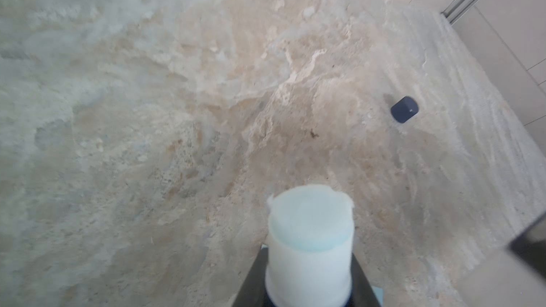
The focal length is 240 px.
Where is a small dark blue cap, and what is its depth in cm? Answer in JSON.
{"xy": [405, 108], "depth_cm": 31.1}
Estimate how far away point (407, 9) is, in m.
0.532
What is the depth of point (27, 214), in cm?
13.6
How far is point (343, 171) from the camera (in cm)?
24.5
